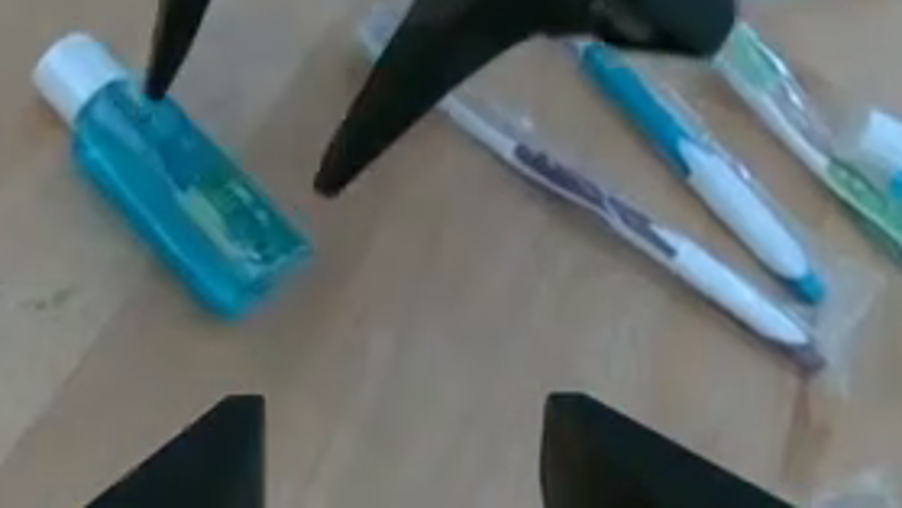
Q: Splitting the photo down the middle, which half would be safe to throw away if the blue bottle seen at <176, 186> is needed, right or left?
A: right
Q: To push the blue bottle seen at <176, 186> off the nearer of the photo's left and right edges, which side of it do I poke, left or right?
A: right
